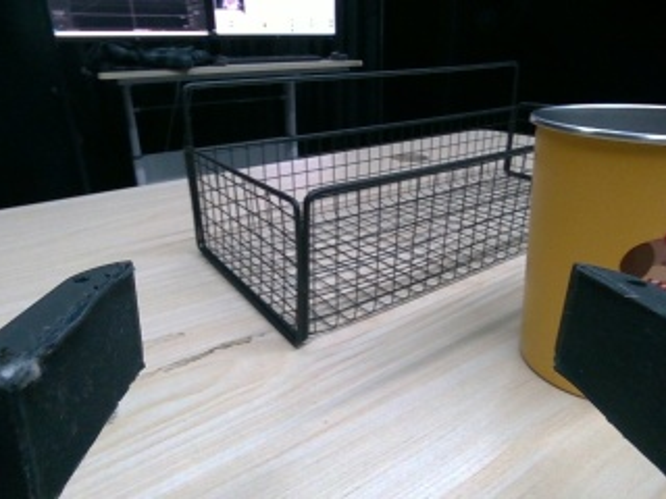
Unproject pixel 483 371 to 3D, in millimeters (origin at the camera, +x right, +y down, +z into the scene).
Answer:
(69, 56, 211)

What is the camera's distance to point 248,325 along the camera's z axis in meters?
0.246

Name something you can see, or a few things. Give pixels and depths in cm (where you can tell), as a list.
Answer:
- basket [367, 208]
- cup [644, 235]: 15.8 cm

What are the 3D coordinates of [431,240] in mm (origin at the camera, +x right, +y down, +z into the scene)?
(75, -7, 352)

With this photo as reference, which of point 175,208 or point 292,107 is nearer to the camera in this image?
point 175,208

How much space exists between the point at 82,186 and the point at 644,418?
5.321 ft

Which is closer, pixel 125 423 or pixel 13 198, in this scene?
pixel 125 423

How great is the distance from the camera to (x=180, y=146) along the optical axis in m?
2.047

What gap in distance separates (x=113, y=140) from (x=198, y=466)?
191.4cm

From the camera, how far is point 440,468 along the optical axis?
162 millimetres

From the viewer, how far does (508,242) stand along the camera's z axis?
350 mm

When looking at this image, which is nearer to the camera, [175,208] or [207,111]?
[175,208]

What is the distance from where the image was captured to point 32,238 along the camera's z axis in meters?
0.363

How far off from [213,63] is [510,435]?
169.4 centimetres

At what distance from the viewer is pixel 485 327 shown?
0.245 metres

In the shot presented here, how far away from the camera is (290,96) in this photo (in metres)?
2.066

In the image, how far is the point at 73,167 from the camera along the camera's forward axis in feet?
4.561

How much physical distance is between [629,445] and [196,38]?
1993 millimetres
